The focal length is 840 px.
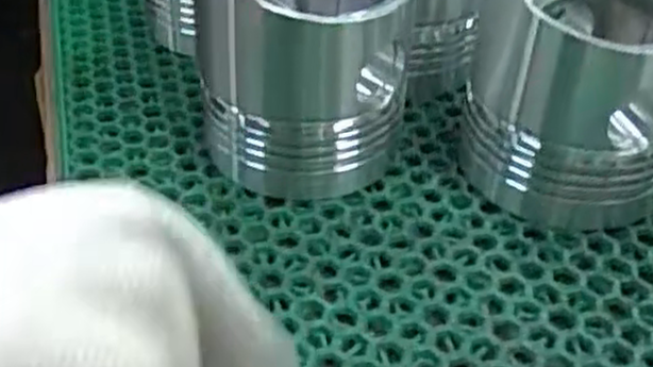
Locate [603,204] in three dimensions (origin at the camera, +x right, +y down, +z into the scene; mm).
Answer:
(105, 8, 326)

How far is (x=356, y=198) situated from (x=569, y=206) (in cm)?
8.2

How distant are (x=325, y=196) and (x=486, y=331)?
85mm

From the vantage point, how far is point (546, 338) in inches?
11.45

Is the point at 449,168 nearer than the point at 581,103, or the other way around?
the point at 581,103

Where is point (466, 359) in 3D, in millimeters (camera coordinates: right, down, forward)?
(46, 58, 284)

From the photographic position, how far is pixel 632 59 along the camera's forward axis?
0.941 ft

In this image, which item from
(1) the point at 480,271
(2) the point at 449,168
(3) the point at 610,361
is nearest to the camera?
(3) the point at 610,361

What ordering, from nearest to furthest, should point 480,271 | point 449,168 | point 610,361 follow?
1. point 610,361
2. point 480,271
3. point 449,168

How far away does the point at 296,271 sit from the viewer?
12.21 inches

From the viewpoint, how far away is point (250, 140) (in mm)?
341

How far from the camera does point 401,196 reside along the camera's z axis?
34.6cm

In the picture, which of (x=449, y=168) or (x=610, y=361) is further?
(x=449, y=168)

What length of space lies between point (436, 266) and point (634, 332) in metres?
0.070

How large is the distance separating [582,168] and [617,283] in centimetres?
4.3

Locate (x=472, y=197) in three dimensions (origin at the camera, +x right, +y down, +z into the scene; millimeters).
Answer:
(59, 5, 343)

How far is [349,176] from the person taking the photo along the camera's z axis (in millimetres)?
338

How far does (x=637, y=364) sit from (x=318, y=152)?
0.437 ft

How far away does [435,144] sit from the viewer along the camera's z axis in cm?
37.1

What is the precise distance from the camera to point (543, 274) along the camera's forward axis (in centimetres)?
31.3

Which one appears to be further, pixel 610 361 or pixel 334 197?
pixel 334 197

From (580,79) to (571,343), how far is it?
0.091 metres

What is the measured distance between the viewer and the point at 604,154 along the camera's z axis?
1.029 feet
